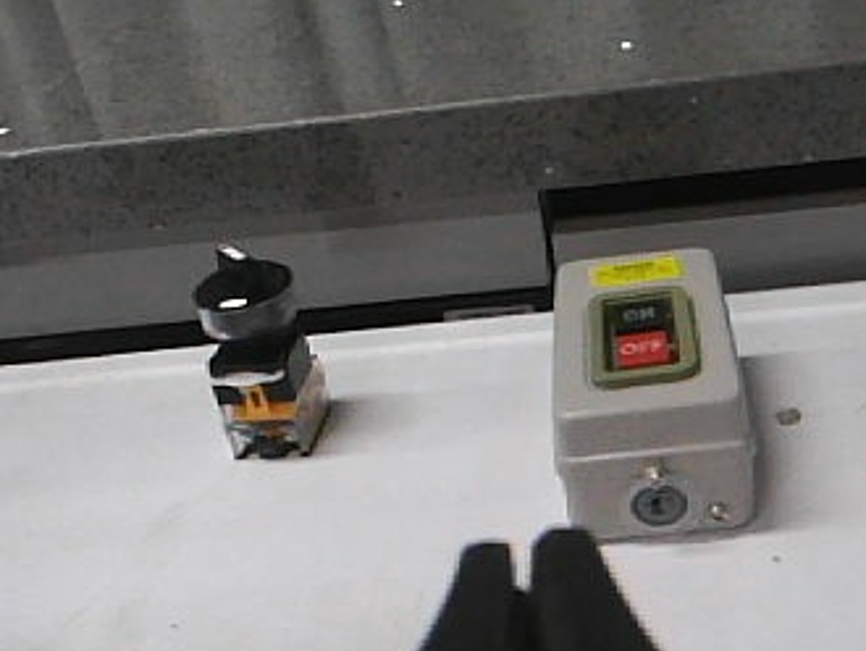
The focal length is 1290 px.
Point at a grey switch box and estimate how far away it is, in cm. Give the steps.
Position in the image: (657, 450)
Edges: (555, 405), (741, 385)
Size in pixels = √((741 − 555)² + (405 − 385)²) = 187 px
Physical size ≈ 5.4 cm
Depth = focal length × physical size / size in pixels = 1290 × 5.4 / 187 = 37.3 cm
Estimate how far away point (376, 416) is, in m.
0.48
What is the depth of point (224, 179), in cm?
50.8
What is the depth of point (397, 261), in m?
0.54
